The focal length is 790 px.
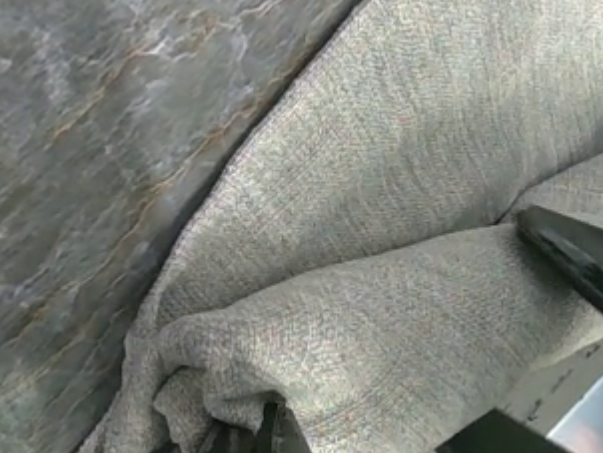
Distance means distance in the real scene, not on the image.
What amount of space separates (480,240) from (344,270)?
0.04 meters

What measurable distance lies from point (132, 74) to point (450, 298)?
0.285ft

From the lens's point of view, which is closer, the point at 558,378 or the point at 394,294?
the point at 394,294

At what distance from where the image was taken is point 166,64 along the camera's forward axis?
0.384 ft

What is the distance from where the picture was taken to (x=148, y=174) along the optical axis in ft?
0.41

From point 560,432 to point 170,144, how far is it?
0.38m

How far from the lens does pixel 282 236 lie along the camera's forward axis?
155mm

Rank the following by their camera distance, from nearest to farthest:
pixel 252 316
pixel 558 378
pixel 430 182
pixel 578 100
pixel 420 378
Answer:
1. pixel 252 316
2. pixel 420 378
3. pixel 430 182
4. pixel 578 100
5. pixel 558 378

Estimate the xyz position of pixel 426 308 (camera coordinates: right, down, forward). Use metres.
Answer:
(0.026, 0.017, 0.164)

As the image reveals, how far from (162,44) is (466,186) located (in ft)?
0.34

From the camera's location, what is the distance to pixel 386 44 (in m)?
0.15

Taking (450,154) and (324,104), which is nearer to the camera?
(324,104)

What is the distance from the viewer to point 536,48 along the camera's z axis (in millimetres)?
194

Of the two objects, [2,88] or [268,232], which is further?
[268,232]

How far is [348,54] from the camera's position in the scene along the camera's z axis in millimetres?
146

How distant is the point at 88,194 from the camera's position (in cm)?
11.7

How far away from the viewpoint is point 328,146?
0.504ft

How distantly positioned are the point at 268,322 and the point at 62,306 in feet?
0.12

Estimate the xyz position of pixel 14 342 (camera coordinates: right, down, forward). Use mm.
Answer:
(-45, 18, 119)

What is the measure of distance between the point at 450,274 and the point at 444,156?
0.097ft

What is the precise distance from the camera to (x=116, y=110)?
0.374ft

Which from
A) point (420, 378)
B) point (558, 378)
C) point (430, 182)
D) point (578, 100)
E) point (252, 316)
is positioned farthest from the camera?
point (558, 378)

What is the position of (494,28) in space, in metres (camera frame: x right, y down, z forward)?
(0.041, -0.042, 0.177)
